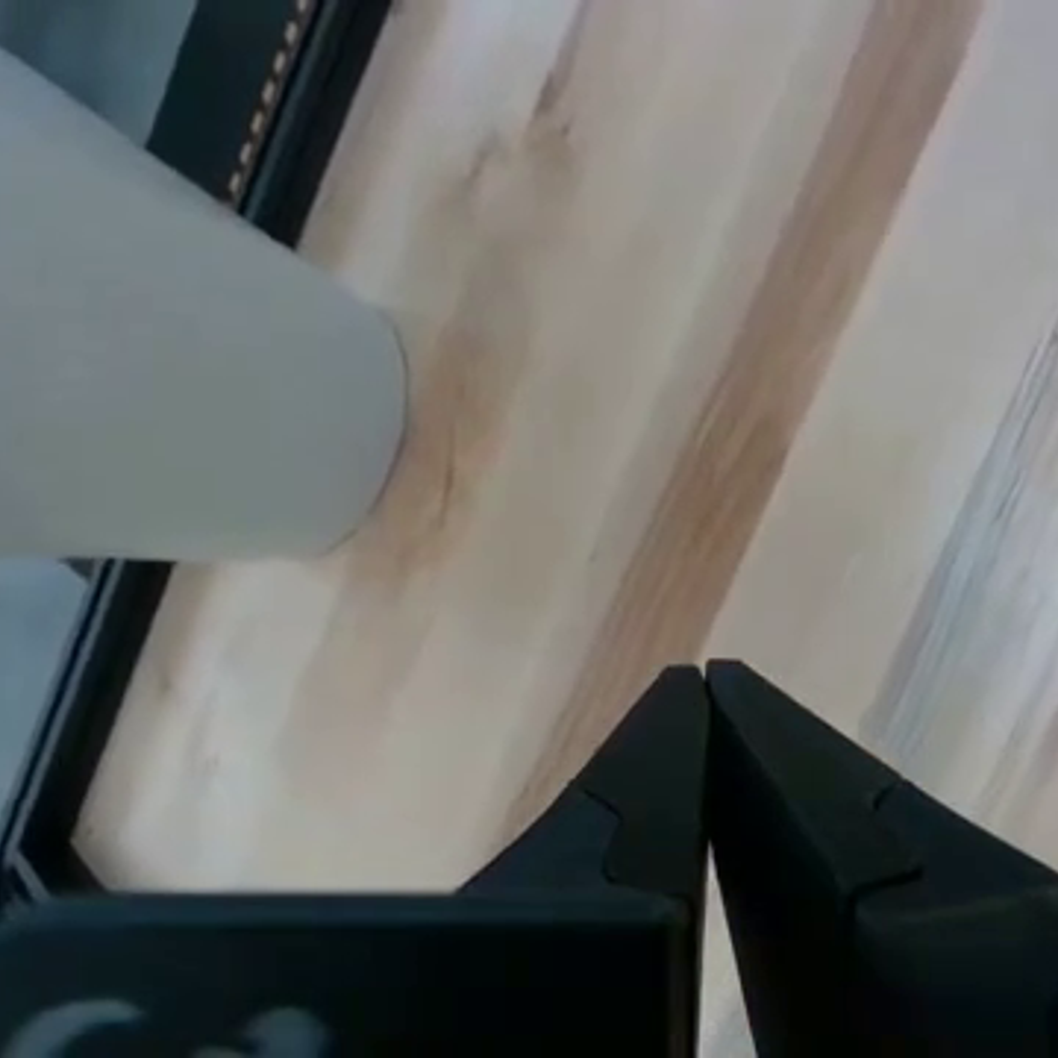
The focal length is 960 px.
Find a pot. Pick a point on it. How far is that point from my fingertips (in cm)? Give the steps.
Where the fingertips would meet: pixel (696, 704), depth ≈ 11.0 cm
Pot: pixel (151, 398), depth ≈ 22.8 cm
Forward = object depth − fingertip depth = 22.8 − 11.0 = 11.8 cm
Right of the fingertips ≈ -12.0 cm
Down from the fingertips ≈ -5.3 cm
Total distance = √(forward² + right² + down²) = √(11.8² + (-12.0)² + (-5.3)²) = 17.6 cm
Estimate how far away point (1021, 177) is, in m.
0.210
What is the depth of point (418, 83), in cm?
33.1
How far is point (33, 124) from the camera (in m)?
0.204
